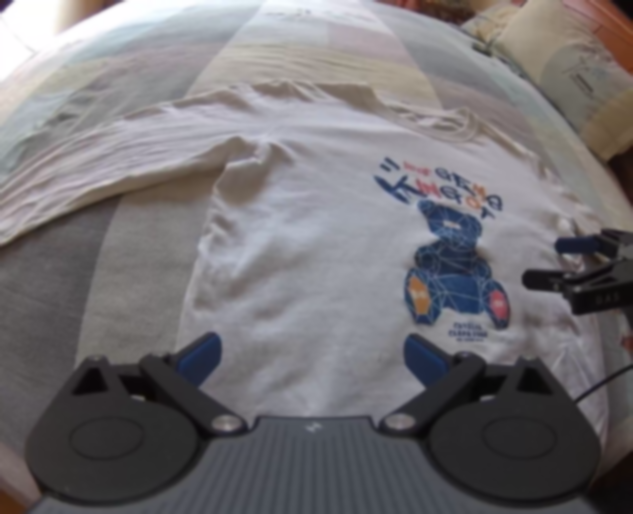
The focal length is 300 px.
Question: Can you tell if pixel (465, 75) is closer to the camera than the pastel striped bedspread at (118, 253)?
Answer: No.

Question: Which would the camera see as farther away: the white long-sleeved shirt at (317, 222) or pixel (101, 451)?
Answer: white long-sleeved shirt at (317, 222)

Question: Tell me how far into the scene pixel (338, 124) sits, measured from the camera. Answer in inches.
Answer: 11.1

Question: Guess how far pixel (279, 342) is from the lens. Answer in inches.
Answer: 6.7

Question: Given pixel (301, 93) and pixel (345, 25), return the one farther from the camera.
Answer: pixel (345, 25)

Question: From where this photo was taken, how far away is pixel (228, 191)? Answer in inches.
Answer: 8.3

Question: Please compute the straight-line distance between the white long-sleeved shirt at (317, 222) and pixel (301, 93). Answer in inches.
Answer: 7.5

